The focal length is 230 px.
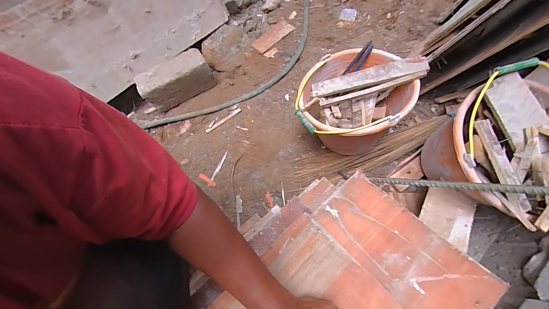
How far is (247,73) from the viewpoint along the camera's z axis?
107.5 centimetres

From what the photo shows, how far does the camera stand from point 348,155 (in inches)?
30.40

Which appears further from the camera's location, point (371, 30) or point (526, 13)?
point (371, 30)

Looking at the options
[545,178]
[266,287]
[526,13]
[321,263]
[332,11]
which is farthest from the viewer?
[332,11]

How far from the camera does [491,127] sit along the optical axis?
1.645 feet

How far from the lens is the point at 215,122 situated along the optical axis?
95.1cm

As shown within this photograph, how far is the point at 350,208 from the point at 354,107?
0.340 m

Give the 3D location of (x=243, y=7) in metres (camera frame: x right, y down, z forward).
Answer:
(-0.160, -0.757, 1.194)

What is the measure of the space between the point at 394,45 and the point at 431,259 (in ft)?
2.920

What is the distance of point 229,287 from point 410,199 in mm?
626

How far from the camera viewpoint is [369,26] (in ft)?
3.384

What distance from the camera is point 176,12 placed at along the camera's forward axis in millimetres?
922

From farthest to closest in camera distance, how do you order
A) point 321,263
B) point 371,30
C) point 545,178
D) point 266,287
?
point 371,30, point 545,178, point 321,263, point 266,287

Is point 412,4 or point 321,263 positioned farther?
point 412,4

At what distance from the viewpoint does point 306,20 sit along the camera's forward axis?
1102mm

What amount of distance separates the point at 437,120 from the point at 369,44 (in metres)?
0.328

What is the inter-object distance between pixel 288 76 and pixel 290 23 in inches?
13.13

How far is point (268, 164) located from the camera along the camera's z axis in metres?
0.804

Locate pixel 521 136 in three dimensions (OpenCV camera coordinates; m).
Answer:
(0.509, -0.036, 0.478)

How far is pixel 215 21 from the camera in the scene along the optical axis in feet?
3.465

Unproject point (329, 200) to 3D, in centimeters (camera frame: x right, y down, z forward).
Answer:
(11.4, 9.5, 47.9)

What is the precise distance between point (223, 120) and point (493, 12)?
33.13 inches

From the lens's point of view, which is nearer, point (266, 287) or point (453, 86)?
point (266, 287)
